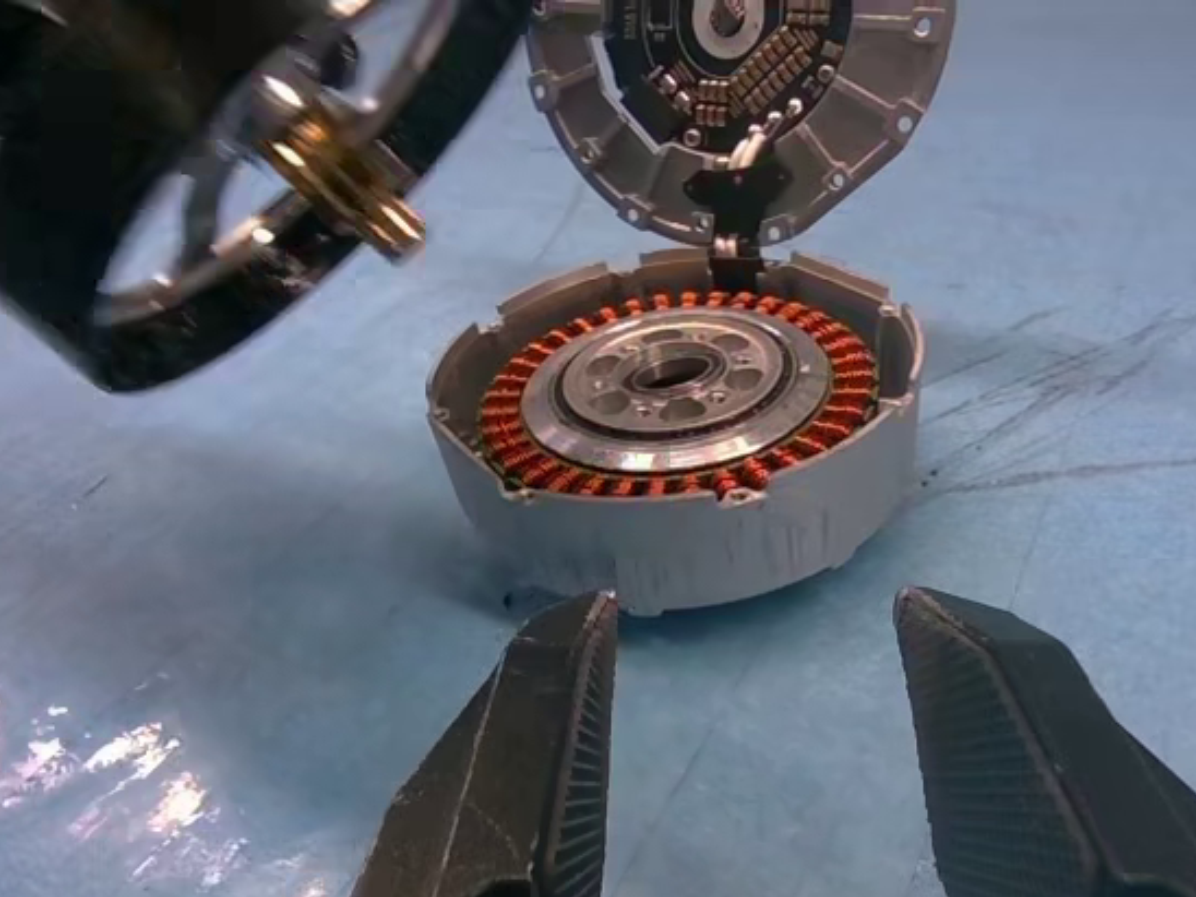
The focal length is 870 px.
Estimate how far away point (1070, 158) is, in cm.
28.3
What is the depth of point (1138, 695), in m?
0.135
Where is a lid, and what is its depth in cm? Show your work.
Location: (653, 88)
Opposite edges: (551, 122), (917, 122)
Size in pixels = 917 - 551 = 366 px
Actual size ≈ 8.2 cm
Depth = focal length × actual size / size in pixels = 870 × 8.2 / 366 = 19.5 cm
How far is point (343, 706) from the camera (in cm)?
15.3
